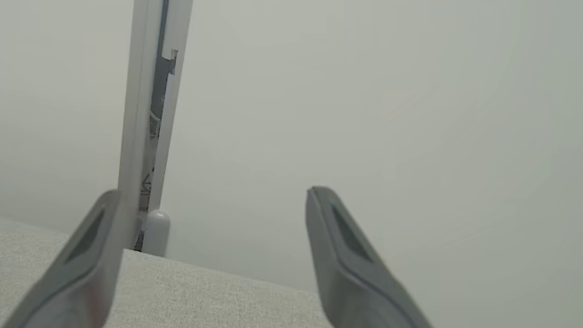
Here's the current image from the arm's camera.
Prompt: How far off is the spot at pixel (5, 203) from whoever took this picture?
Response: 659 millimetres.

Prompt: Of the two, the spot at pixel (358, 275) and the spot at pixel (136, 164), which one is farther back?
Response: The spot at pixel (136, 164).

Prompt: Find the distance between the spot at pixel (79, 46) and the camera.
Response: 572 millimetres.

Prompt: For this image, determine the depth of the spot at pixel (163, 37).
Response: 582 millimetres.

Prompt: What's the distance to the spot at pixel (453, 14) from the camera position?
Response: 585 millimetres.

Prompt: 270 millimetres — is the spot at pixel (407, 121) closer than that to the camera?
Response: No.

